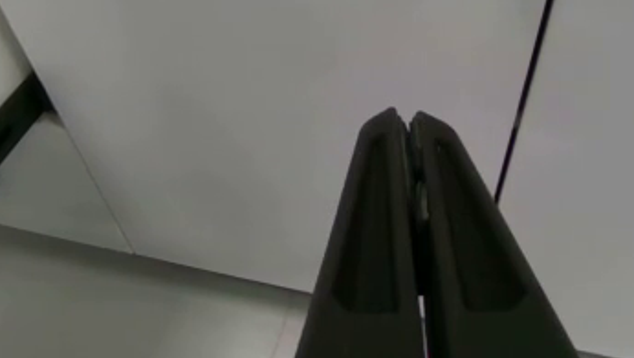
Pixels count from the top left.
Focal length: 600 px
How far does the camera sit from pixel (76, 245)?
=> 86.1cm
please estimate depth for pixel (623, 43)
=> 31.1cm
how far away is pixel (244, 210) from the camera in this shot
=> 57.1cm
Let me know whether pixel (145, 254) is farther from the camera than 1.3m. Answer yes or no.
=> No
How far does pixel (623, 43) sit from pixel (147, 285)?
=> 66.4cm
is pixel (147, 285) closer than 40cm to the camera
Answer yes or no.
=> No
